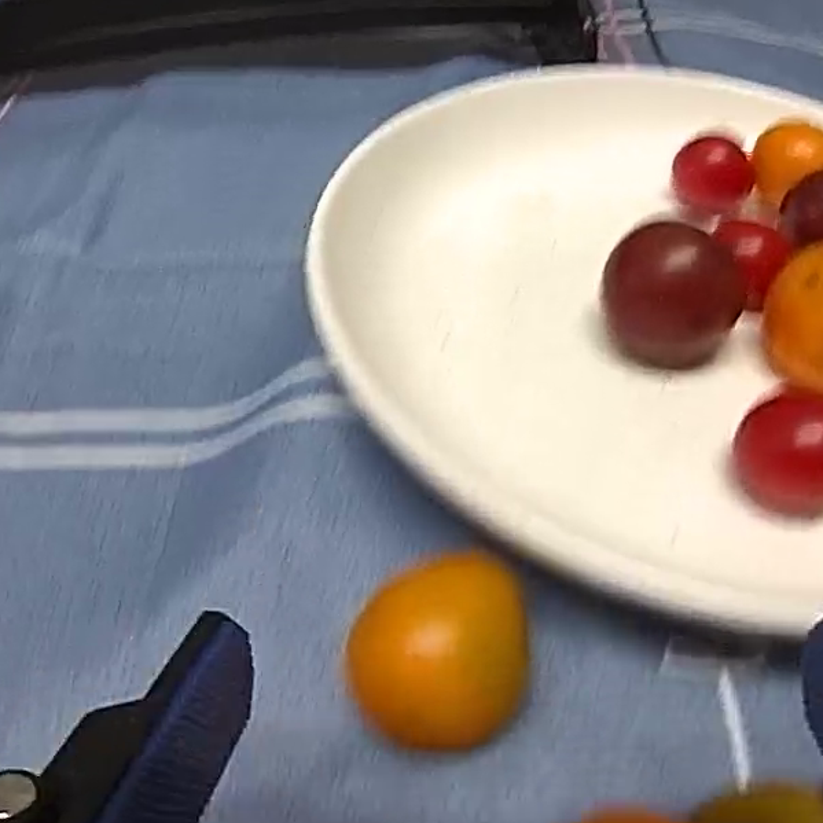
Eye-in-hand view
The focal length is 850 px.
Prompt: Suppose a detector swapped the horizontal pixel positions of the dark red plum and the red tomato at [796, 452], with x growing rightward. Would the x-value it gives the dark red plum be too small or too large?
Response: Too large

Prompt: If a cursor that belongs on the dark red plum sat on the red tomato at [796, 452] instead, which way would it be off, left or right?
Response: Right

Prompt: If rows were numbered upward starting from the bottom edge, which of the dark red plum or the red tomato at [796, 452] would be in a higher-numbered row?
Response: The dark red plum

Prompt: If you convert top-origin pixel y to y-up coordinates using y' = height - y, which has the larger y', the red tomato at [796, 452] or the dark red plum?
Response: The dark red plum

